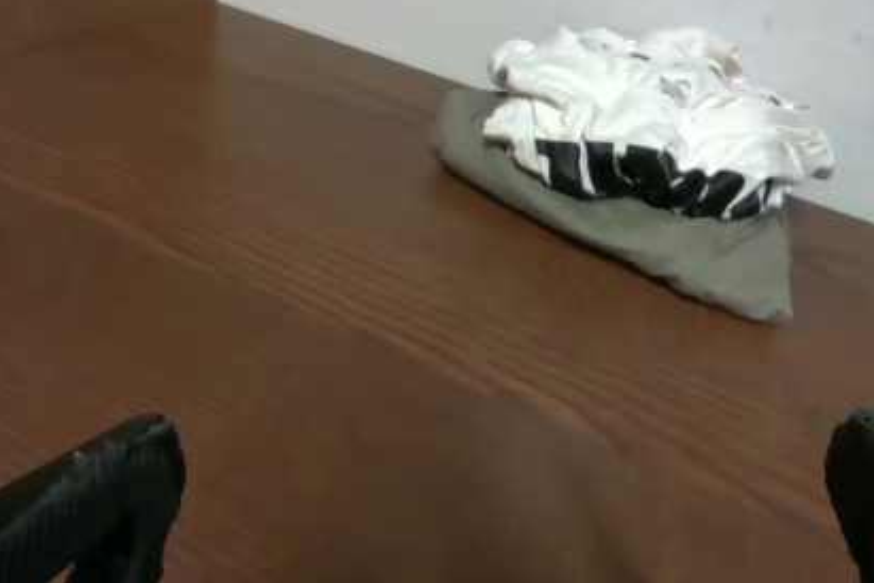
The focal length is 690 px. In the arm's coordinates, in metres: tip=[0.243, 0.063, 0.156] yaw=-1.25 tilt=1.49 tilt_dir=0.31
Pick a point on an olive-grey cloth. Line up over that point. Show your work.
Olive-grey cloth: at (719, 258)
Where the gripper would land: below the image
Error right in the image ≈ 0.165 m
Error up in the image ≈ 0.288 m
Image right, in the arm's axes = (cos(yaw), sin(yaw)) = (cos(-1.25), sin(-1.25)) = (0.315, -0.949)
Image up, in the arm's axes = (-sin(yaw), cos(yaw)) = (0.949, 0.315)
Move = error right × image right + error up × image up = 0.165 × (0.315, -0.949) + 0.288 × (0.949, 0.315) = (0.325, -0.066) m
Goal = tip + move = (0.243, 0.063) + (0.325, -0.066) = (0.568, -0.003) m
Distance to move = √(0.325² + (-0.066)²) = 0.332 m
Lined up before moving (within 0.02 m)? 0.332 ≥ 0.02, so no
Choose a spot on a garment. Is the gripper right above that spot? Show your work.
Garment: at (634, 118)
Where the gripper would land: below the image
Error right in the image ≈ 0.098 m
Error up in the image ≈ 0.340 m
Image right, in the arm's axes = (cos(yaw), sin(yaw)) = (cos(-1.25), sin(-1.25)) = (0.315, -0.949)
Image up, in the arm's axes = (-sin(yaw), cos(yaw)) = (0.949, 0.315)
Move = error right × image right + error up × image up = 0.098 × (0.315, -0.949) + 0.340 × (0.949, 0.315) = (0.354, 0.014) m
Goal = tip + move = (0.243, 0.063) + (0.354, 0.014) = (0.597, 0.077) m
Distance to move = √(0.354² + 0.014²) = 0.354 m
Lined up (within 0.02 m)? 0.354 ≥ 0.02, so no
